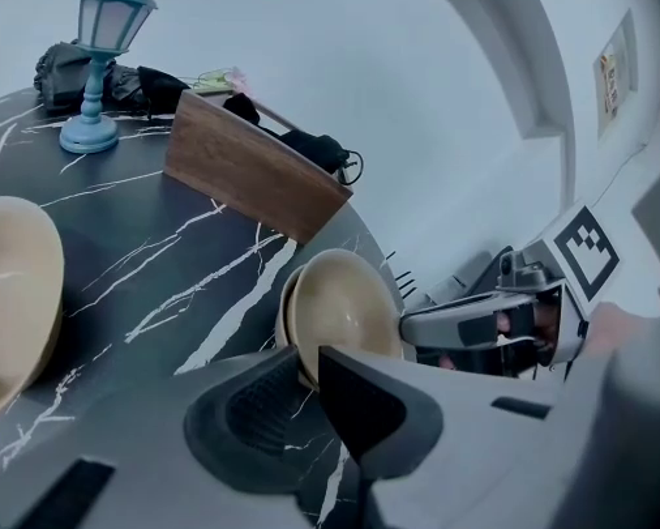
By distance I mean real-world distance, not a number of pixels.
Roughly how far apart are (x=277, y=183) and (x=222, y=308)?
0.134 meters

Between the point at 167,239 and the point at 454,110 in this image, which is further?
the point at 454,110

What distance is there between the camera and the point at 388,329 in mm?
174

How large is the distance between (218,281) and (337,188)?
148 mm

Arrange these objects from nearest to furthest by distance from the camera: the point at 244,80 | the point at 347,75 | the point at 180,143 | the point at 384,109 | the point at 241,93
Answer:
the point at 180,143 → the point at 241,93 → the point at 244,80 → the point at 347,75 → the point at 384,109

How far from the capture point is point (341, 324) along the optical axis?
0.174m

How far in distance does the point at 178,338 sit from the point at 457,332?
19.8 centimetres

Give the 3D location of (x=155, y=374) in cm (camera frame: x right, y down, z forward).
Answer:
(-10.5, 7.1, 8.6)

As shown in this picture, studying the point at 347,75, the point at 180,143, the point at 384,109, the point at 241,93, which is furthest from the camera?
the point at 384,109

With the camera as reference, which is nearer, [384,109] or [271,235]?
[271,235]

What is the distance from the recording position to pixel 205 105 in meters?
0.122

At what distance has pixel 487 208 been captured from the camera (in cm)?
78.5

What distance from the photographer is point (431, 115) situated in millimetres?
471

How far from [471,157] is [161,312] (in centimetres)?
90.8

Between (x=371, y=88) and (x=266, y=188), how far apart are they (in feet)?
1.525

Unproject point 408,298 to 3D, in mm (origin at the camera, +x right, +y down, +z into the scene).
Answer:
(500, 216, 1217)

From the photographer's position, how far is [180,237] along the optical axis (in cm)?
14.5

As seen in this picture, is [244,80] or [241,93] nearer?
[241,93]

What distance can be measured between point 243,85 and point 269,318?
0.413 meters

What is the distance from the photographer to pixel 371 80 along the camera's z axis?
38.3 cm

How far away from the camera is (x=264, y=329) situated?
0.515 feet

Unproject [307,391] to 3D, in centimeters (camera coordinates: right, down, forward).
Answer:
(-1.7, 10.9, 15.3)

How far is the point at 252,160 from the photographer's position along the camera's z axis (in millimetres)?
167
